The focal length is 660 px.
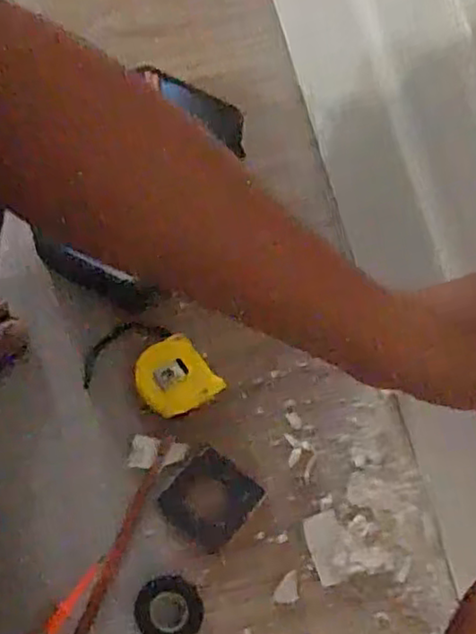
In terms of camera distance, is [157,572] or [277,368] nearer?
[157,572]

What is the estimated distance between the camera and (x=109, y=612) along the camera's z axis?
63.3 centimetres

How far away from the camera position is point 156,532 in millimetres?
664

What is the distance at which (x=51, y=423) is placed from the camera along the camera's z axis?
0.681 meters

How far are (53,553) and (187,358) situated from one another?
0.802 ft

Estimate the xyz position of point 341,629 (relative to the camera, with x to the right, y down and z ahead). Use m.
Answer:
(0.104, 0.314, 0.650)

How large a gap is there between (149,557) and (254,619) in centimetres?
12.2

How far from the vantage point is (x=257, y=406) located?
71.1 centimetres

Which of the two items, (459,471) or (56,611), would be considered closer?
(56,611)

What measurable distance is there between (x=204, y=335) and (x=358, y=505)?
24.1 cm

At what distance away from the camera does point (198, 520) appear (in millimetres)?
672

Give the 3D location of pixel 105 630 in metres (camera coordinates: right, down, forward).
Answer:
(-0.131, 0.313, 0.627)

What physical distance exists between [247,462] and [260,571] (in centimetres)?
11.2

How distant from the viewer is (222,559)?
2.166ft

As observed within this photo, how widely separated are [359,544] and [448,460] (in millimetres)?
126

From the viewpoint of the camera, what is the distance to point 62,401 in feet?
2.249

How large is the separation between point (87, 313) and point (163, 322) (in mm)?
80

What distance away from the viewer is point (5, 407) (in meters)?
0.674

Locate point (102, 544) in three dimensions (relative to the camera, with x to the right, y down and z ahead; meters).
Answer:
(-0.139, 0.235, 0.657)

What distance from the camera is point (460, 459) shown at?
69.2cm
